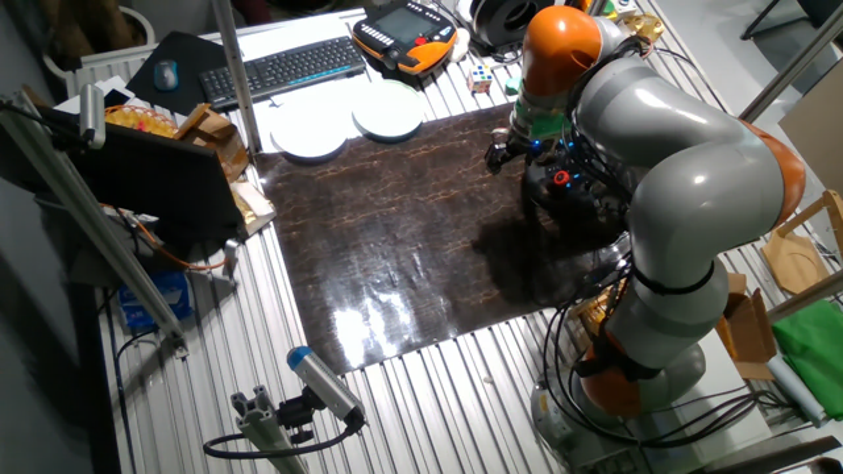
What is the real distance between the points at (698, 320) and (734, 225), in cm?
18.5
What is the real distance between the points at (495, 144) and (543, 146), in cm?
13.4
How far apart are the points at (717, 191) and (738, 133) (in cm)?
11.6
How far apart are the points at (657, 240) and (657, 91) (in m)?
0.23
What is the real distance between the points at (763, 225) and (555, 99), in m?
0.44
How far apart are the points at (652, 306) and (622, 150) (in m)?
0.23
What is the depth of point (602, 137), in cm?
86.0
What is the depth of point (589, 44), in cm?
95.6
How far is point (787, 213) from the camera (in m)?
0.72
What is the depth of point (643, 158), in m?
0.85
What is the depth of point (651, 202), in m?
0.72
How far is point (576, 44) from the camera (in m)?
0.94
